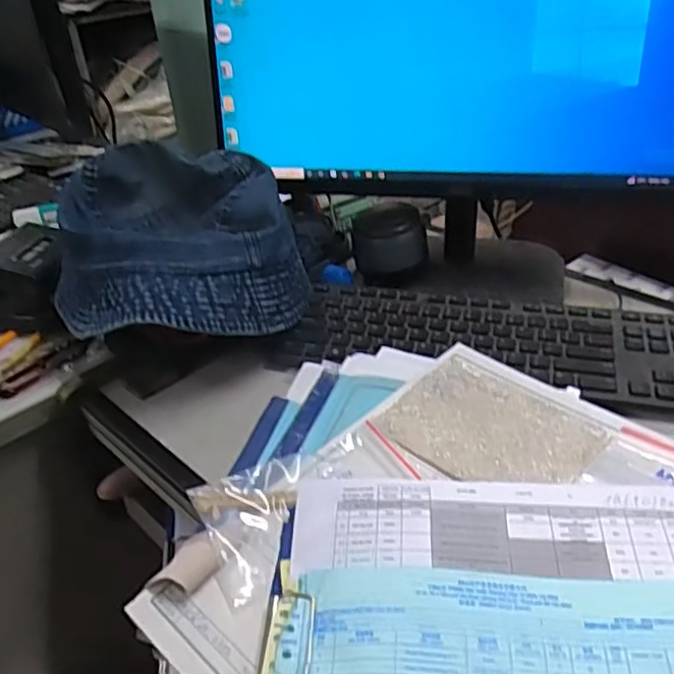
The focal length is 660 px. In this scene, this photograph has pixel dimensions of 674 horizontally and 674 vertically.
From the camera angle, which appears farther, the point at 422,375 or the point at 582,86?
the point at 582,86

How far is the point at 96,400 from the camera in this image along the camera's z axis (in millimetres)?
573

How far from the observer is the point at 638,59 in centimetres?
54.3

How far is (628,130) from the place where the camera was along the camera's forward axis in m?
0.562

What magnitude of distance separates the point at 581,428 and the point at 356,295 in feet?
0.866

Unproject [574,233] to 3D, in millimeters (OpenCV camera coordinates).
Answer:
(491, -213, 1356)

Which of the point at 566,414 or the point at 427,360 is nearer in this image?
the point at 566,414

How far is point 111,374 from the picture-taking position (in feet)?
1.901

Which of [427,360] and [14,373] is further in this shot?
[14,373]

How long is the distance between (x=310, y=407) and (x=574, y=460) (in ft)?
0.612

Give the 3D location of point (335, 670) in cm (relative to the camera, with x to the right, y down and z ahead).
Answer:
(-0.1, 15.7, 30.9)

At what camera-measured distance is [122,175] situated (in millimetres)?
602

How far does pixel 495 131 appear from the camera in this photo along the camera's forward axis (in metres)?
0.594

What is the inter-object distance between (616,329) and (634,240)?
0.887m

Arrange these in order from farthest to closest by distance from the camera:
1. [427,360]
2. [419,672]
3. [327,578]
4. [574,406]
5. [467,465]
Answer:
1. [427,360]
2. [574,406]
3. [467,465]
4. [327,578]
5. [419,672]

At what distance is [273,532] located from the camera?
382mm

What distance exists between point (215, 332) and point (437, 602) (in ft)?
0.919

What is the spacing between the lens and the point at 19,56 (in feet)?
4.205

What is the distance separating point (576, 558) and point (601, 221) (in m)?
1.140

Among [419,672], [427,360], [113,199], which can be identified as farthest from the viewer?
[113,199]

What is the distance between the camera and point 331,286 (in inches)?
26.01

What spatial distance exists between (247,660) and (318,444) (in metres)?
0.149

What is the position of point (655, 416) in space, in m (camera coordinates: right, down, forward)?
(0.237, 0.060, 0.489)
